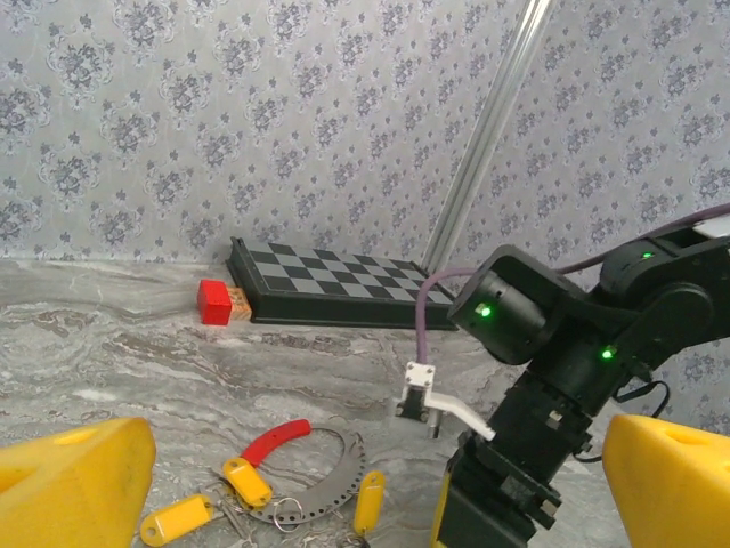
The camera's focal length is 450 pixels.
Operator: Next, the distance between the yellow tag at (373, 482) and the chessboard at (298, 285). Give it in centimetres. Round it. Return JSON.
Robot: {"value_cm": 32}
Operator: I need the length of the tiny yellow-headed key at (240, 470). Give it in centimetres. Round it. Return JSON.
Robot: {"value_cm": 5}
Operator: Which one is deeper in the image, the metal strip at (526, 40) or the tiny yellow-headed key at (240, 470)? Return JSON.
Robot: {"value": "metal strip"}
